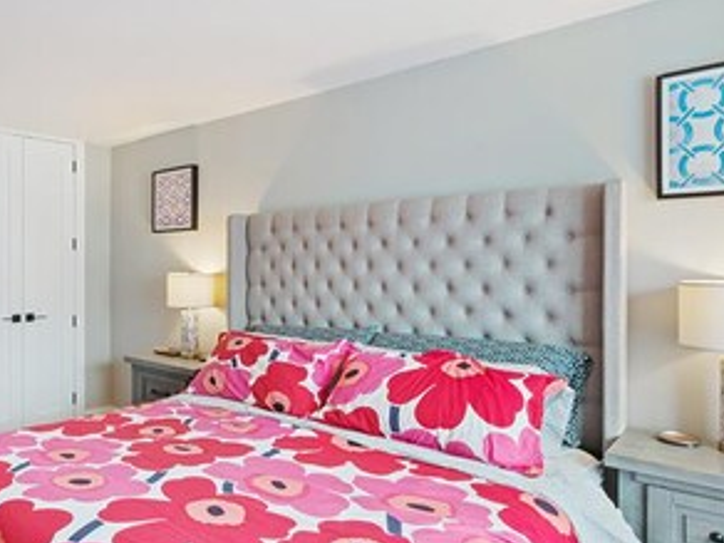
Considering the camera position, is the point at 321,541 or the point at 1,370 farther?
the point at 1,370

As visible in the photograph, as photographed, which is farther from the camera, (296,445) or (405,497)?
(296,445)

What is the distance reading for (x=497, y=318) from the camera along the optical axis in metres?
2.91

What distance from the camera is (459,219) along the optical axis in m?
3.00

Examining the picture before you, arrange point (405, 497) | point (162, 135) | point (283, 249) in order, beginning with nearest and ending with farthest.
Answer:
point (405, 497)
point (283, 249)
point (162, 135)

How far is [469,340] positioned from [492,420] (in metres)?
0.66

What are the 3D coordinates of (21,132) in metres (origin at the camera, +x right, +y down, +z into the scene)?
(-2.44, -1.00, 4.04)

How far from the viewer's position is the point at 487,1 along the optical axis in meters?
2.61

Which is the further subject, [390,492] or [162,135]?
[162,135]

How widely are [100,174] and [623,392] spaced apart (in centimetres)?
383

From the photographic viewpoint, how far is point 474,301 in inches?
116

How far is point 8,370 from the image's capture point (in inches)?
158

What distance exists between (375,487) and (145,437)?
872mm

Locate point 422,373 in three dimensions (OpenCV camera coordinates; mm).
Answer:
(192, 391, 2496)

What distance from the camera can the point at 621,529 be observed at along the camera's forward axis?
215cm

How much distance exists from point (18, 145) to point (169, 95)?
1462mm

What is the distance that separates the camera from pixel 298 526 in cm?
153

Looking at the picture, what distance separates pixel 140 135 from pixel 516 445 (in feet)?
11.2

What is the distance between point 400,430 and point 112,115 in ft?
9.03

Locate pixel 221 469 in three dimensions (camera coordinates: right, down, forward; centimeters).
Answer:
(-45, 62, 189)

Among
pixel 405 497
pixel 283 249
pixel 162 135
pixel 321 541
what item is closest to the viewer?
pixel 321 541

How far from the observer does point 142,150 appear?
4.48 m

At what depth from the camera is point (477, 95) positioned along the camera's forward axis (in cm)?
312
